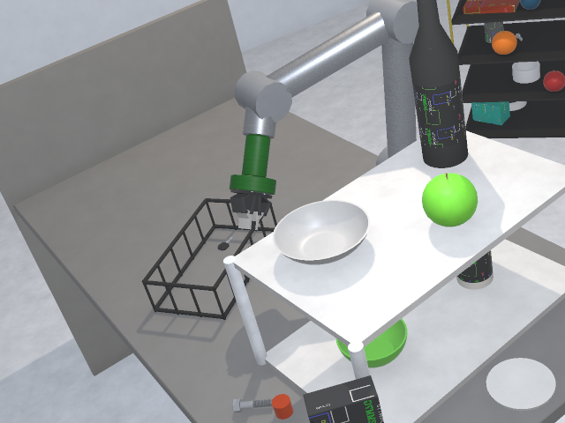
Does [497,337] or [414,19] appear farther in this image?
[414,19]

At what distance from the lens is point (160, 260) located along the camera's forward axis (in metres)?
1.53

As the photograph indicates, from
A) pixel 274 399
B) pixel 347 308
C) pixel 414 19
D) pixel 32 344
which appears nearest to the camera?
pixel 347 308

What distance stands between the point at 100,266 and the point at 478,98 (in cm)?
166.1

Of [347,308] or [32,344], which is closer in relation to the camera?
[347,308]

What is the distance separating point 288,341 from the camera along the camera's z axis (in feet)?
4.49

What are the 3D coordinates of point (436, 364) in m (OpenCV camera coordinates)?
(0.242, 0.241, 1.249)

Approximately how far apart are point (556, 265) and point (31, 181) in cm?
127.3

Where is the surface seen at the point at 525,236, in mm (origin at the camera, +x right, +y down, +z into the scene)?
(452, 47, 1471)

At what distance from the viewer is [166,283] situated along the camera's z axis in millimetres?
1468

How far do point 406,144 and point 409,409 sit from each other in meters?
0.51

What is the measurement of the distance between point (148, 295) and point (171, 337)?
99 mm

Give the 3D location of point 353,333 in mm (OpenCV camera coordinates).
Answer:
(93, 160, 1043)

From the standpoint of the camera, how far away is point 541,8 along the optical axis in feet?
8.63

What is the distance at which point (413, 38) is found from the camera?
1363 mm

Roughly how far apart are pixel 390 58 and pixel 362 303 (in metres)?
0.50

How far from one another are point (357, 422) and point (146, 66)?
1.29 metres

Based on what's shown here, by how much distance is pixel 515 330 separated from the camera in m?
1.27

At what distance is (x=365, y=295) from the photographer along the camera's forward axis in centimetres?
109.9

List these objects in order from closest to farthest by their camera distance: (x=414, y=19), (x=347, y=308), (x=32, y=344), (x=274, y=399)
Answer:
(x=347, y=308) < (x=274, y=399) < (x=414, y=19) < (x=32, y=344)

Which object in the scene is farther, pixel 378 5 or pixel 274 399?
pixel 378 5

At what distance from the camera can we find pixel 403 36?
135.0 cm

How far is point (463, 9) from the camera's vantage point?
8.902 ft
